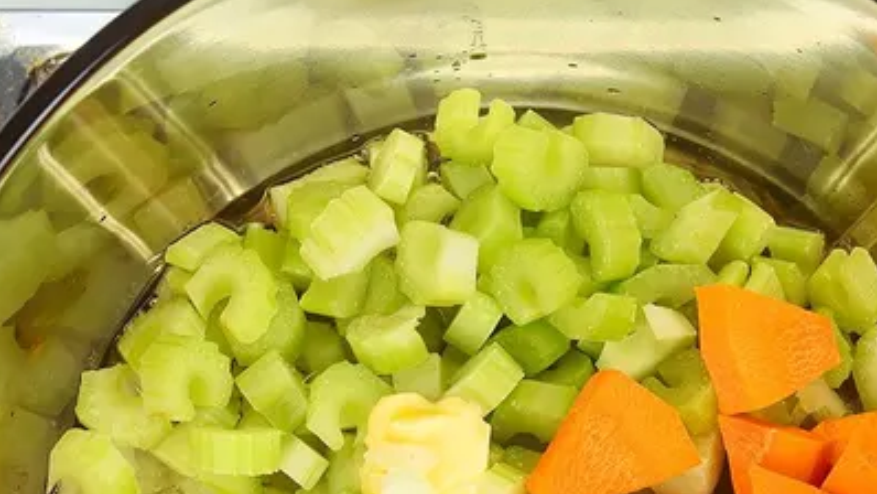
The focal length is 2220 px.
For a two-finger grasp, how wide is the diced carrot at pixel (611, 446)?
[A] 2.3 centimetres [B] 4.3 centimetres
A
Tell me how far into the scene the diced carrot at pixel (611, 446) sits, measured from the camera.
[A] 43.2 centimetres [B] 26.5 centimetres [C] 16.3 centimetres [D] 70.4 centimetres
A
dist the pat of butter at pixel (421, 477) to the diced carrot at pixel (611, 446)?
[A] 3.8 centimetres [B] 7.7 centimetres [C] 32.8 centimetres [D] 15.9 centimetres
A
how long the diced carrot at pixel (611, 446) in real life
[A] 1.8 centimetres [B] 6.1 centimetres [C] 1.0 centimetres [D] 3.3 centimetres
D
